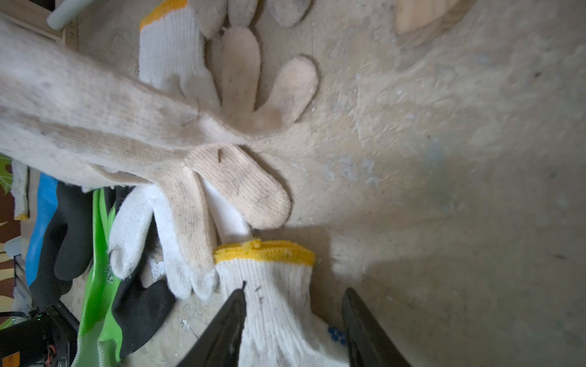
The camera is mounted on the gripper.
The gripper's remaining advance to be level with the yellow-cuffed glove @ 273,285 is 8 mm.
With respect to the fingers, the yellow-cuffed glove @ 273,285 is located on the left.
